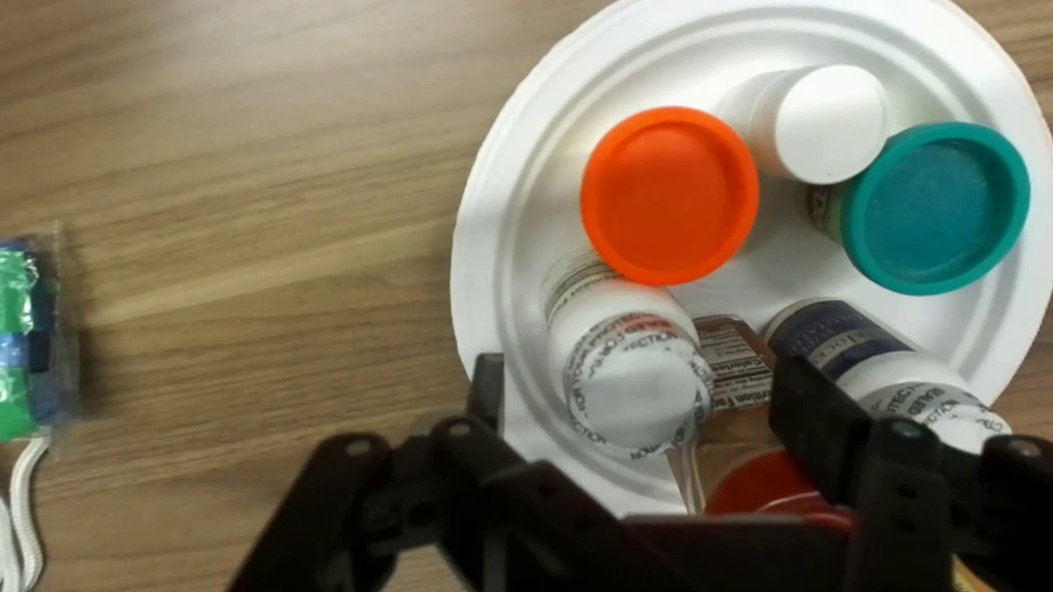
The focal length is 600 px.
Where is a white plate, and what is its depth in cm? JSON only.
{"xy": [663, 52], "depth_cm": 20.1}
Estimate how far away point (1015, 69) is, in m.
0.196
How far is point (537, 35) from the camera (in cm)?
20.8
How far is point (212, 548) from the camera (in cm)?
27.9
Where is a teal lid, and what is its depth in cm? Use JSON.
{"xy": [934, 212], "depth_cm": 18.0}
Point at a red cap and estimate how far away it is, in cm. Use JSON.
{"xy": [670, 186], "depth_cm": 17.3}
